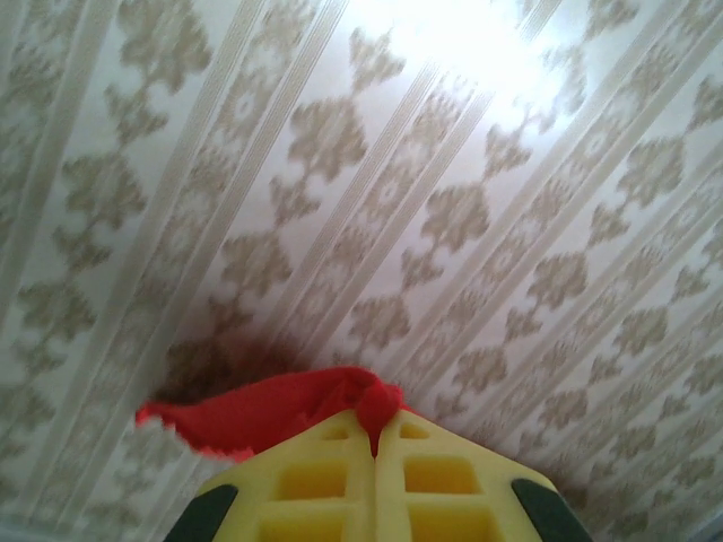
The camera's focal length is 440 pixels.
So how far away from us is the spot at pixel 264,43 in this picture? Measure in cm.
33.4 cm
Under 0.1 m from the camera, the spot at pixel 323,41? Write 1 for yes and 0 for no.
0
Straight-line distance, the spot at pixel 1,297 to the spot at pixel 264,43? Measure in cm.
33.2 cm
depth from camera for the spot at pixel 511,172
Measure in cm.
40.4 cm
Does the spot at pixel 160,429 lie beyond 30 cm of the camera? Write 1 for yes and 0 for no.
1
